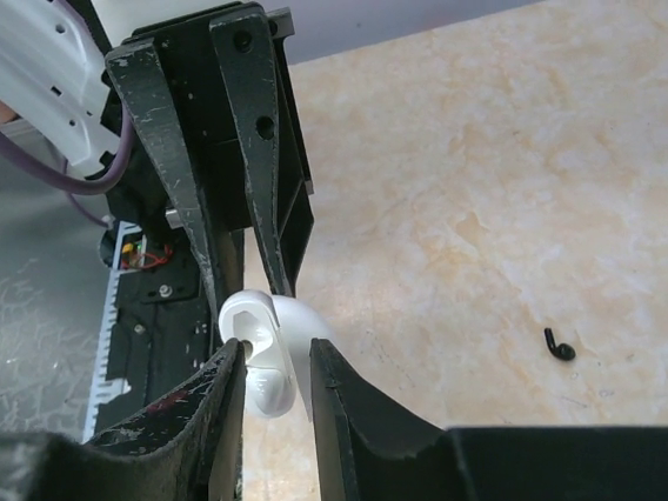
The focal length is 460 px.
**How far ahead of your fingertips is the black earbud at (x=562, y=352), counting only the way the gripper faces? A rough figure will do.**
That'd be 0.12 metres.

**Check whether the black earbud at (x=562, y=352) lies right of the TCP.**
yes

